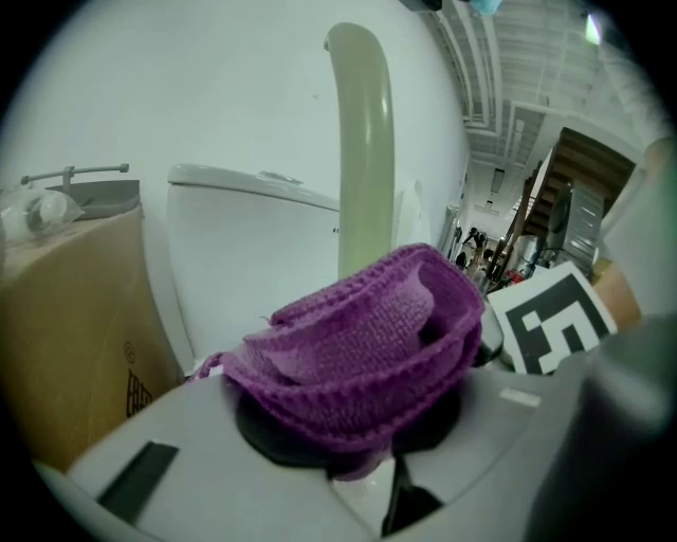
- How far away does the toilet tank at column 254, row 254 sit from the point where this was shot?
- Approximately 9.8 inches.
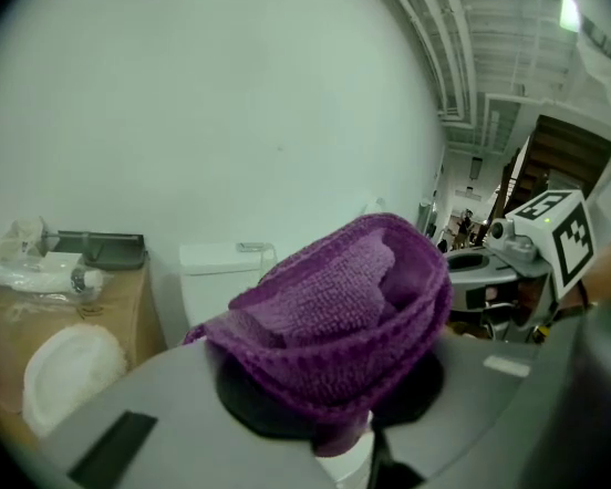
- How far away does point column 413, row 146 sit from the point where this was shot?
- Approximately 50.1 inches.
